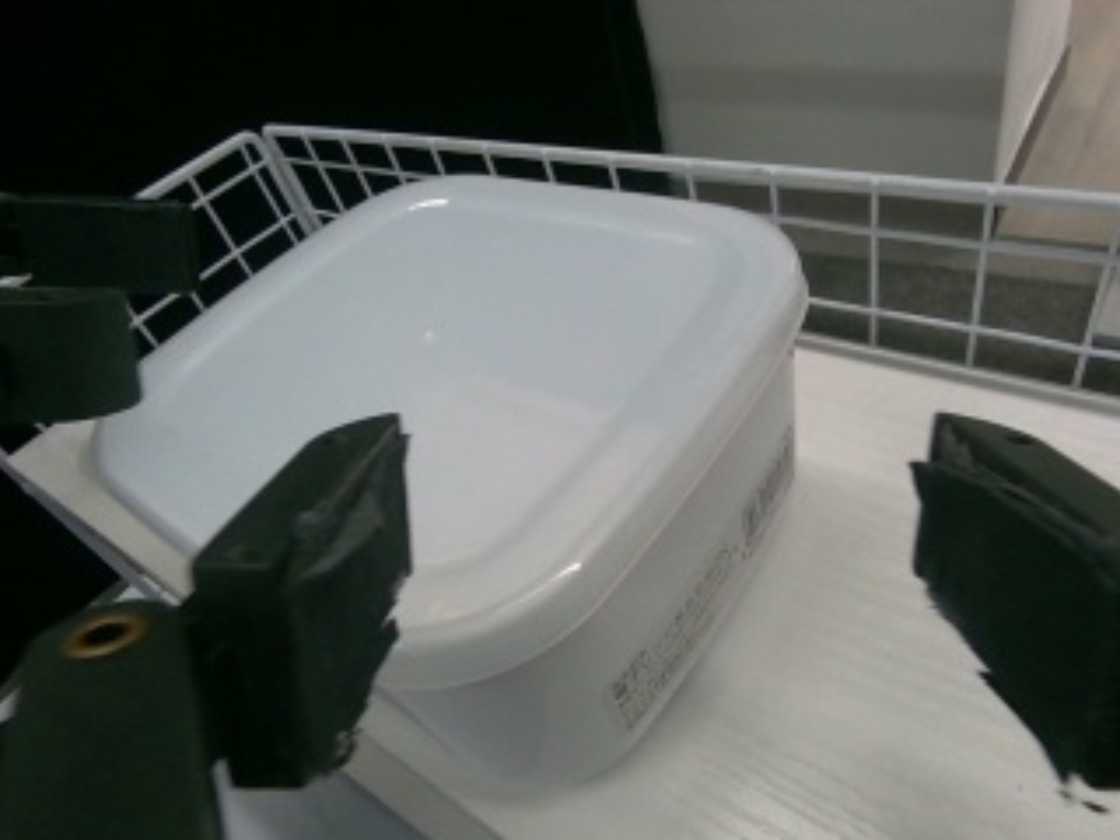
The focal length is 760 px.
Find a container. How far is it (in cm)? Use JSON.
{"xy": [561, 320], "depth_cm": 14.8}
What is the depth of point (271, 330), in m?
0.165
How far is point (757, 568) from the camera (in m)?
0.166
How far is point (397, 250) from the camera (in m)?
0.178
